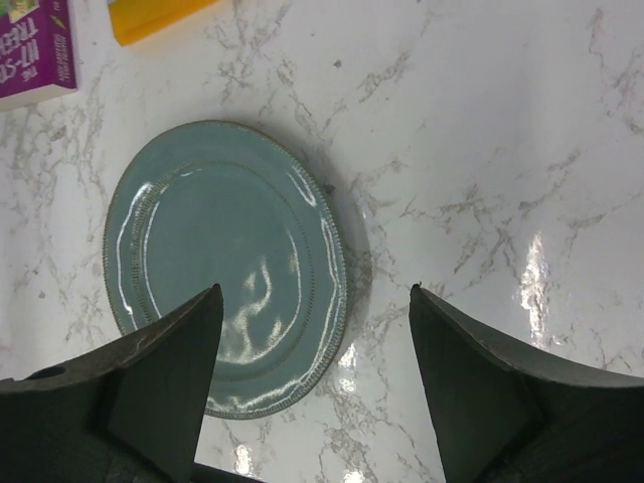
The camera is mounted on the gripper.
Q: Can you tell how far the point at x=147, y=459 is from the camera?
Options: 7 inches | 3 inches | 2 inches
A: 3 inches
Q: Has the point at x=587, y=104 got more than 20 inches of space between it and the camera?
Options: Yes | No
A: No
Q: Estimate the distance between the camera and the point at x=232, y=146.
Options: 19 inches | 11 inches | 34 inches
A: 11 inches
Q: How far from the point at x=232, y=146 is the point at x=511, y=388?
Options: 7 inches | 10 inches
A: 10 inches
